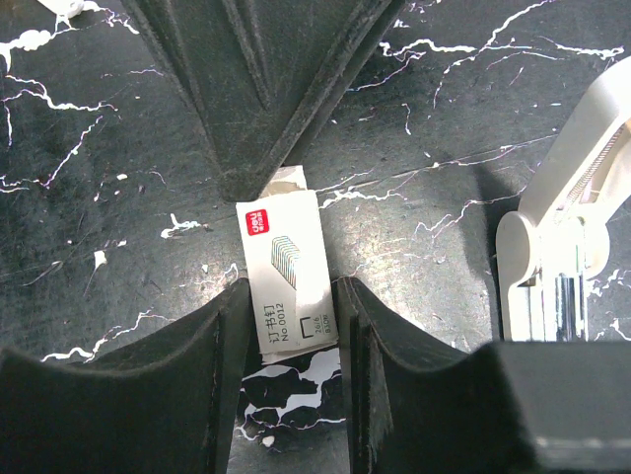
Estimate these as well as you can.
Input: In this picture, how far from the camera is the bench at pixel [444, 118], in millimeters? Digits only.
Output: 158
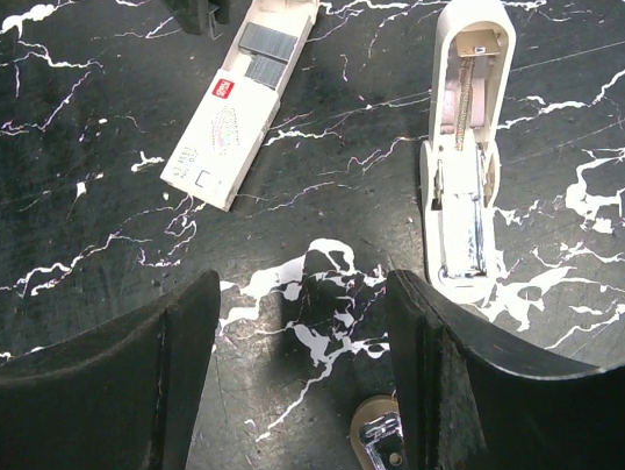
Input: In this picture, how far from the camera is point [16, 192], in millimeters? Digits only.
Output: 224
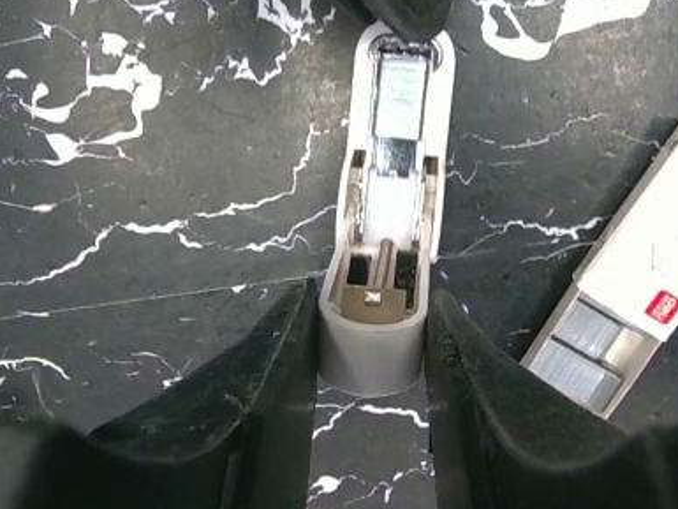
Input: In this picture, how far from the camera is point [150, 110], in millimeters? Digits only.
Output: 201
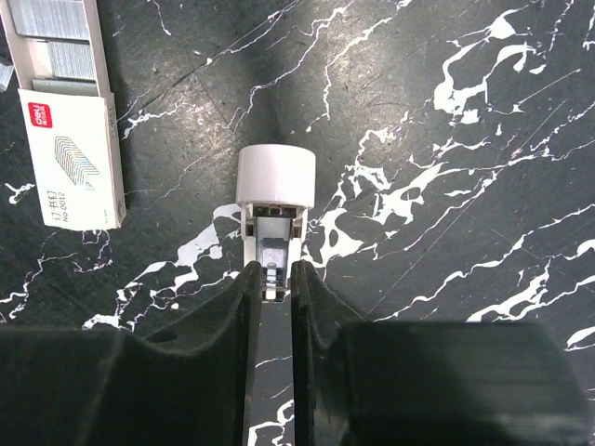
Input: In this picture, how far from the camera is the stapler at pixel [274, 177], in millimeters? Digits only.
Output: 96
